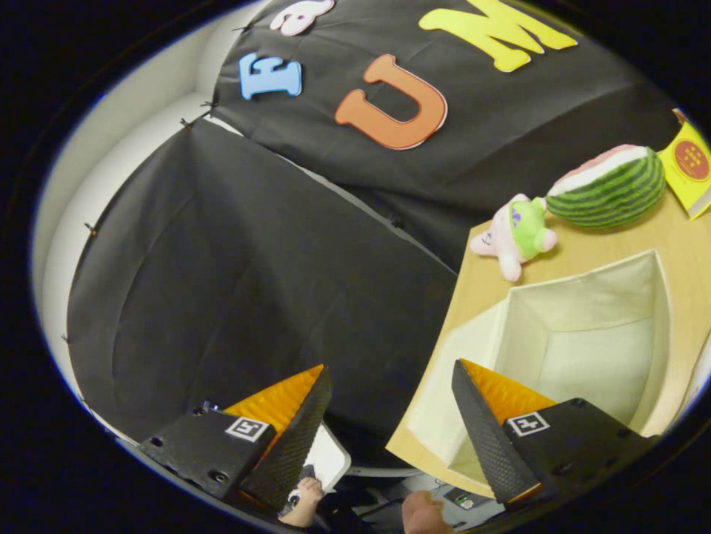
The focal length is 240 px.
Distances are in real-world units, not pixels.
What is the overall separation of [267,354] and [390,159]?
890 mm

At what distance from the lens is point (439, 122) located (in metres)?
0.520

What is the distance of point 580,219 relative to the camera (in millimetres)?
292

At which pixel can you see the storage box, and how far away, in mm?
(578,297), 187 mm

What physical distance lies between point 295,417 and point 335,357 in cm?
83.0

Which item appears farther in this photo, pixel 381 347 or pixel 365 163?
pixel 381 347

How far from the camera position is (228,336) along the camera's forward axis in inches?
28.71

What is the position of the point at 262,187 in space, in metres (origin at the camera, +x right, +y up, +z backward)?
(-0.383, 0.362, -0.859)

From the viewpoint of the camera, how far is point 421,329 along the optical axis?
3.150 ft

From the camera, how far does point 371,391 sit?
860 mm

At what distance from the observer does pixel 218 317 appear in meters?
0.729

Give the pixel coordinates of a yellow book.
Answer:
(692, 171)

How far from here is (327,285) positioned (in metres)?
0.883

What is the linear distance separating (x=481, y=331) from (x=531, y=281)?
16.7cm

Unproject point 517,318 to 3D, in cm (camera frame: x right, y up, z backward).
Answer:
(20.3, -7.6, -24.6)

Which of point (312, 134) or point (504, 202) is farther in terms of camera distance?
point (312, 134)

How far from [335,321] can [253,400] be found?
794 mm

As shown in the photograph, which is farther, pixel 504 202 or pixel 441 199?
pixel 441 199

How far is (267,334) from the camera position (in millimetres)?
786

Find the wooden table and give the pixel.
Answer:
(692,252)

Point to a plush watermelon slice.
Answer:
(608,189)
